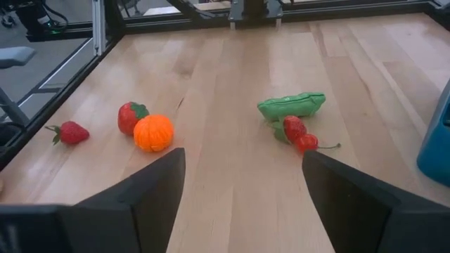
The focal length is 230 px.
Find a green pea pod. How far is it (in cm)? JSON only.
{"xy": [300, 105], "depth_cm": 30.7}
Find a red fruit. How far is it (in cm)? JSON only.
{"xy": [72, 133], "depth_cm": 32.9}
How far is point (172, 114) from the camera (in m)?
0.36
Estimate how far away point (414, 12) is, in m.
0.51
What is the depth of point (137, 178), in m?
0.07
